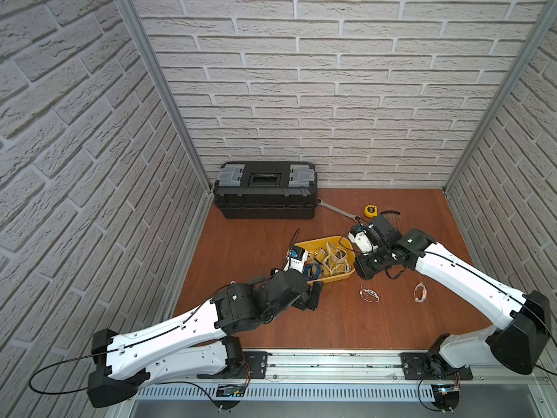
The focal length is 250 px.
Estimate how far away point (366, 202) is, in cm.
117.8
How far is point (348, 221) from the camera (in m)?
1.108
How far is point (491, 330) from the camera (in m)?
0.516
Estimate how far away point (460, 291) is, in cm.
48.6
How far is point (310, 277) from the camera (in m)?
0.919
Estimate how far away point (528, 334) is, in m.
0.395
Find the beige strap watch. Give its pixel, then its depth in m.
(337, 257), 0.954 m
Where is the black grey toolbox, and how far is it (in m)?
(253, 190), 0.978 m
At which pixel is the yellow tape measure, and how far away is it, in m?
(370, 210), 1.110 m
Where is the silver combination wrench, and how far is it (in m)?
(320, 202), 1.162 m
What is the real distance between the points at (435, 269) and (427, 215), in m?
0.686
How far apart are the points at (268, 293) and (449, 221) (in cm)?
92.9
